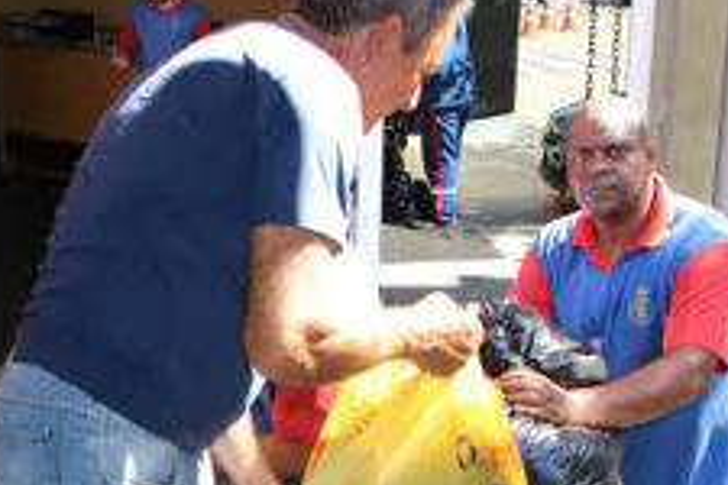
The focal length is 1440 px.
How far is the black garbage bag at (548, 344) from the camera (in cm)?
274.0
